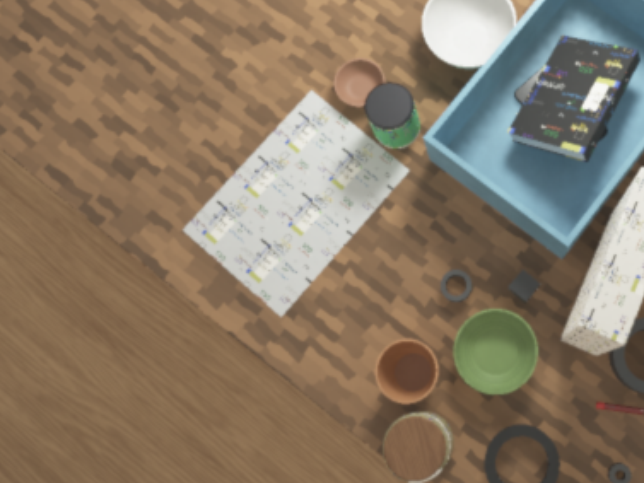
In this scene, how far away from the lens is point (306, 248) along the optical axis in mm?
1364

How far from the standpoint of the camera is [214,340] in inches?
86.33

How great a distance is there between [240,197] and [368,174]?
20.3cm

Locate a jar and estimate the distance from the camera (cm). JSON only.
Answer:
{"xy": [417, 446], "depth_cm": 114.4}

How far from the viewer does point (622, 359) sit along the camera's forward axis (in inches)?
47.06

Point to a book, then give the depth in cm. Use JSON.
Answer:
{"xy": [574, 98], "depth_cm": 124.7}

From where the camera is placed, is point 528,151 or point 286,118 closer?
point 528,151

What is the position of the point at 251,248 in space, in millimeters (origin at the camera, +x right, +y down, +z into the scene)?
(-105, 9, 1381)

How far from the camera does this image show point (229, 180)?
1408 mm

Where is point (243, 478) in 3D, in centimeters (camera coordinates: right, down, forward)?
(-17.4, 54.8, 212.2)

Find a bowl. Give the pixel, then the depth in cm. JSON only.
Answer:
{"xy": [496, 352], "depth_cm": 127.6}

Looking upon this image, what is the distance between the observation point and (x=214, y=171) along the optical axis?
141.5 cm

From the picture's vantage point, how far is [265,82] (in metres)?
1.425

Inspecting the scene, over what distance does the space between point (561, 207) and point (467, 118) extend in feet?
0.666

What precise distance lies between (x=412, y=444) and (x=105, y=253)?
1.331 meters

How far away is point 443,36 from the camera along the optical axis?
1370 millimetres

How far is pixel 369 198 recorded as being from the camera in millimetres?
1358

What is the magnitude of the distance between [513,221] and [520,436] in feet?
1.037
